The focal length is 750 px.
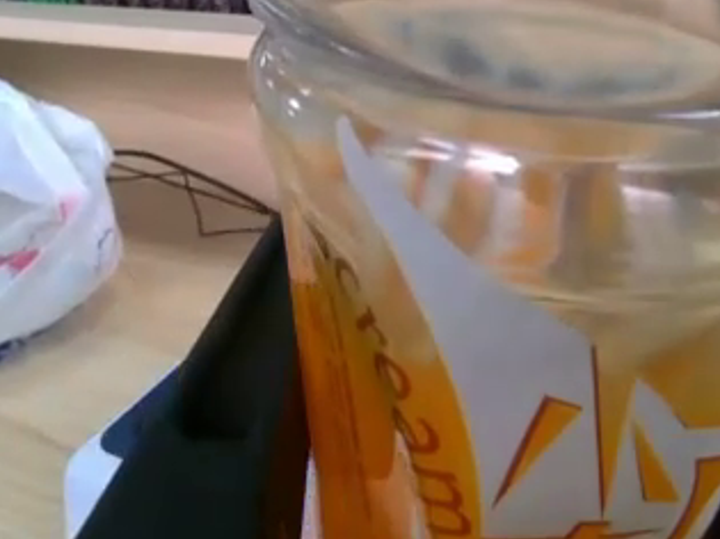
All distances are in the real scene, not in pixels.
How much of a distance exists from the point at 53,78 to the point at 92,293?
0.371m

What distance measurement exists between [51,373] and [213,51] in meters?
0.275

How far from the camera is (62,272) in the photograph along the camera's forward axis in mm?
506

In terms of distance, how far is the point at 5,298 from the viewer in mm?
474

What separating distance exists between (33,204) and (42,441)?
0.858ft

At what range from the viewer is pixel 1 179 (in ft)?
2.004

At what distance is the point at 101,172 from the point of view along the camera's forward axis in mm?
558

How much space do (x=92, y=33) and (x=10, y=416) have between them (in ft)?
1.156

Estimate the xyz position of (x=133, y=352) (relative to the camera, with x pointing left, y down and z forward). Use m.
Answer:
(0.144, 0.053, 0.503)

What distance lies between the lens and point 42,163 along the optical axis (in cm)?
59.2

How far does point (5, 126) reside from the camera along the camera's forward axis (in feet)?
1.966

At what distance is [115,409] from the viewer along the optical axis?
0.448 metres

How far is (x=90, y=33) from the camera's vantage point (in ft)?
2.146

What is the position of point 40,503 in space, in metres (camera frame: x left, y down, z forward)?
(0.152, 0.112, 0.380)

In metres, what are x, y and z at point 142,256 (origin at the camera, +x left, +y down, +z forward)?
(0.177, -0.011, 0.642)

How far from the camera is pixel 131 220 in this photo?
28.26 inches
